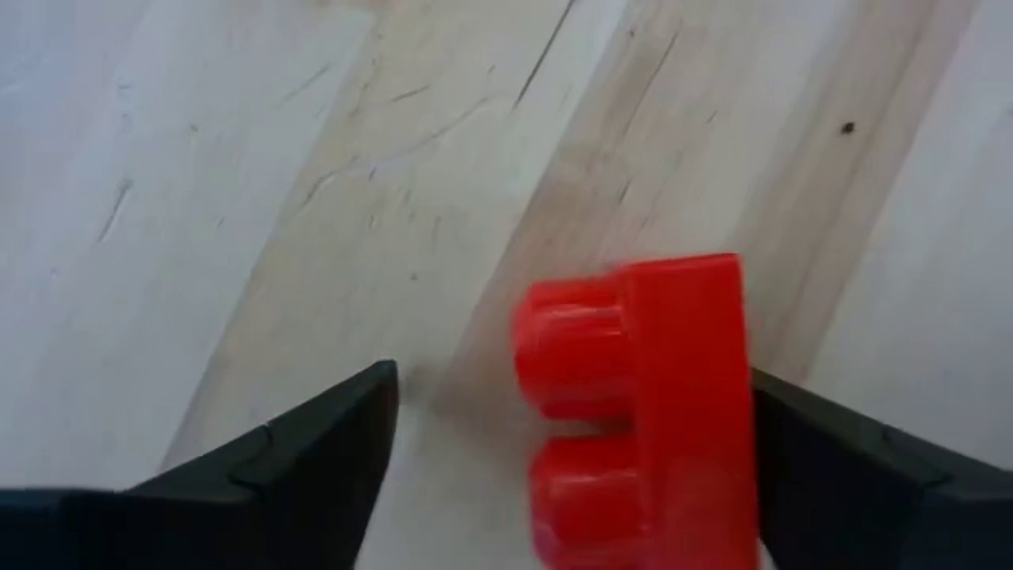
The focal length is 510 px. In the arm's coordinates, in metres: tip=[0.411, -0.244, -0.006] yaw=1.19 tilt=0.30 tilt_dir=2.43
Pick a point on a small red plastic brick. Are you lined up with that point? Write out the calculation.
Small red plastic brick: at (648, 414)
Going straight down, the gripper lands at: (558, 378)
Offset right in the picture ~ 0.009 m
Offset up in the picture ~ 0.001 m
Picture right, in the arm's axes = (cos(yaw), sin(yaw)) = (cos(1.19), sin(1.19)) = (0.372, 0.928)
Picture up, in the arm's axes = (-sin(yaw), cos(yaw)) = (-0.928, 0.372)
Move = offset right * picture right + offset up * picture up = 0.009 * (0.372, 0.928) + 0.001 * (-0.928, 0.372) = (0.002, 0.009) m
Goal = tip + move = (0.411, -0.244) + (0.002, 0.009) = (0.413, -0.235) m
Distance to move = sqrt(0.002**2 + 0.009**2) = 0.009 m
Lined up (within 0.02 m)? 0.009 < 0.02, so yes
